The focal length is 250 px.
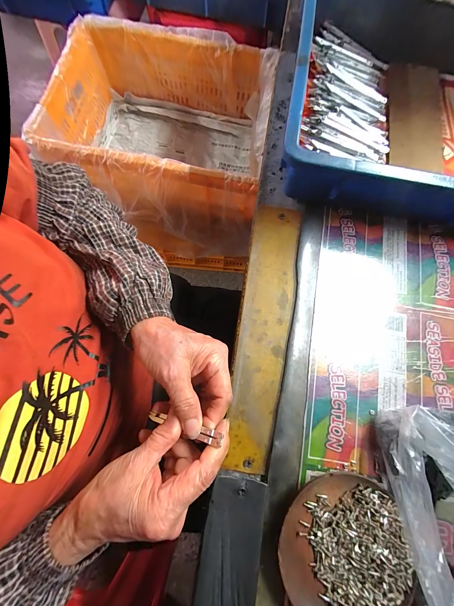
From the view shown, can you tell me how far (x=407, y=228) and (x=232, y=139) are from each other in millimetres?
575

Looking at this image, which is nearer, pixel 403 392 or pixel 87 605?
pixel 403 392

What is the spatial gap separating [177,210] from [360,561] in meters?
0.577

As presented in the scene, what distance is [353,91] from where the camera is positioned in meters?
0.324

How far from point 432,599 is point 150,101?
0.985 metres

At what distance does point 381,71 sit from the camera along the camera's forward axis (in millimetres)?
353

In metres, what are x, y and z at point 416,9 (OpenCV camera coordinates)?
(0.231, -0.357, 0.302)

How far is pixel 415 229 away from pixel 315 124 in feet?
0.588

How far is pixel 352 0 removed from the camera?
1.028 ft

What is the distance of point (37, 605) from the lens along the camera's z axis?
18.9 centimetres

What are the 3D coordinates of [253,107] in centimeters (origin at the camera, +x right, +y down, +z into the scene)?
(6.7, -49.7, 63.2)

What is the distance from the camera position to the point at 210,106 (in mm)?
657

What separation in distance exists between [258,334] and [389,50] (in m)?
0.442

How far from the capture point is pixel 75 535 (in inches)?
7.40

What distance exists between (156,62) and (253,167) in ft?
1.084

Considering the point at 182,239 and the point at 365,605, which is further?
the point at 182,239

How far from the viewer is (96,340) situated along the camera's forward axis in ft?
0.857

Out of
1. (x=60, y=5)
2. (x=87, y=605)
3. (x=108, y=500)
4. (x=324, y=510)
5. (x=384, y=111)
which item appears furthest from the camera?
(x=60, y=5)

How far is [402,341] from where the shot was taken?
0.895 feet

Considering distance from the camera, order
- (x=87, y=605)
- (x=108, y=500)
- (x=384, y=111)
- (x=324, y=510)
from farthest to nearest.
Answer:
1. (x=87, y=605)
2. (x=384, y=111)
3. (x=324, y=510)
4. (x=108, y=500)

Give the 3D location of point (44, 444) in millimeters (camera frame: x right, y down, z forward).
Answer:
(-149, 115, 202)

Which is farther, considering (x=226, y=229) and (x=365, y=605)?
(x=226, y=229)

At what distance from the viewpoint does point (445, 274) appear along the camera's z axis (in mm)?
293
